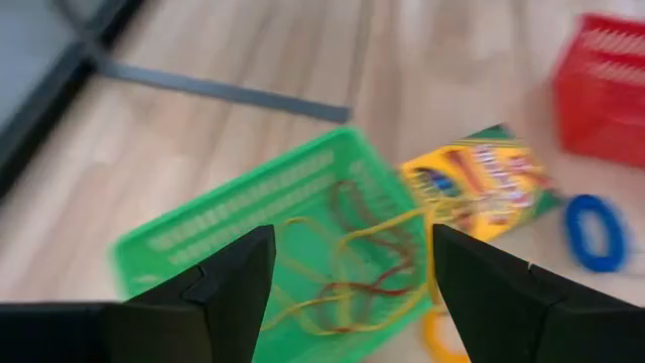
[request] do i go right to grab the crayon box at (483,189)?
[reply] yep
[request] In the approach direction, what's the distance between the fingertips and the crayon box at (483,189)? Tell me briefly.
[reply] Roughly 0.113 m.
